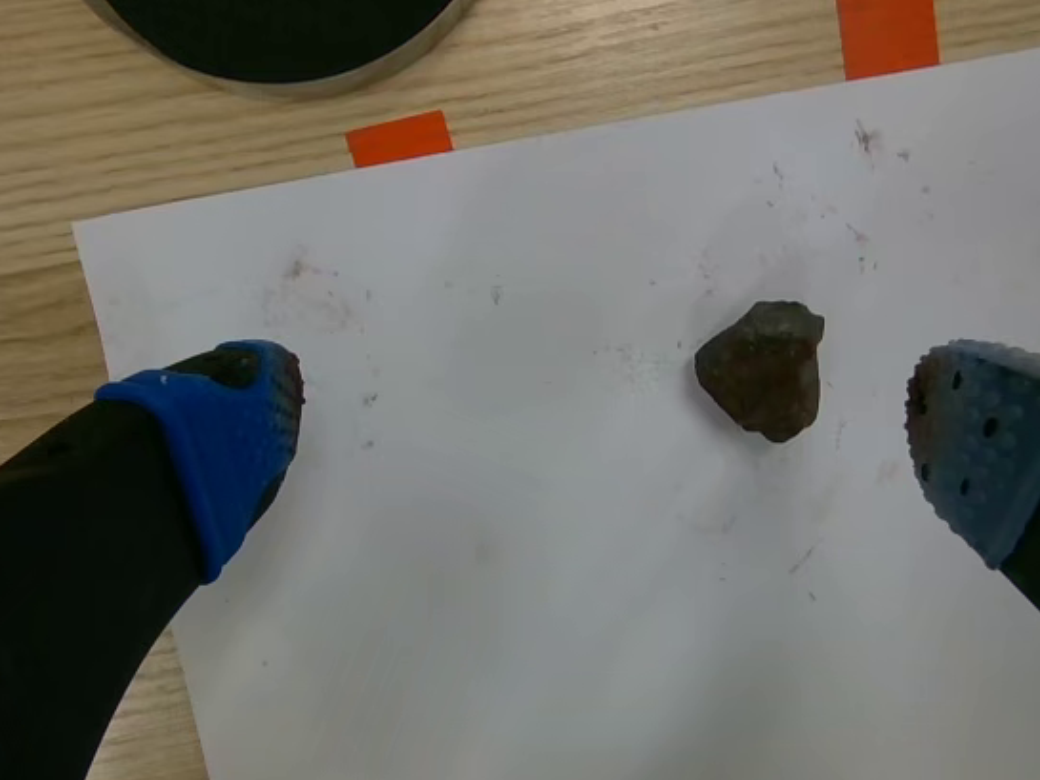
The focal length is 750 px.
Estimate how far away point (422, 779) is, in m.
0.167
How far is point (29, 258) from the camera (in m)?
0.150
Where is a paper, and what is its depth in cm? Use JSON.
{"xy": [556, 674], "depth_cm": 16.6}
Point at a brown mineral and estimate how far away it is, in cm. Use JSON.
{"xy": [764, 369], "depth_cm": 14.3}
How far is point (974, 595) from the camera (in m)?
0.169
